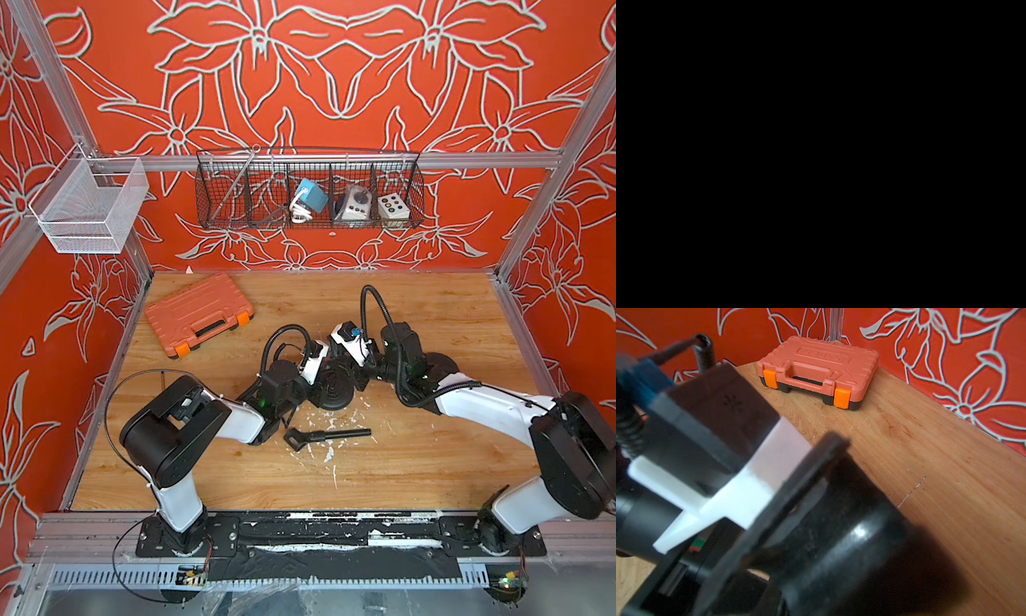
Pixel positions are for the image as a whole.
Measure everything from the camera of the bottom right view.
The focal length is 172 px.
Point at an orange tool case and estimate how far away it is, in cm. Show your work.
Location: (817, 368)
Endpoints: (766, 355), (869, 382)
Size in pixels = sqrt((869 - 766)**2 + (382 - 355)**2) = 106 px
Physical size ~ 27.0 cm
Depth = focal length * physical size / size in pixels = 172 * 27.0 / 106 = 43.8 cm
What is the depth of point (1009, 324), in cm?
30.2
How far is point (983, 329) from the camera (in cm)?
33.3
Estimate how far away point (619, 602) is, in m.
0.198
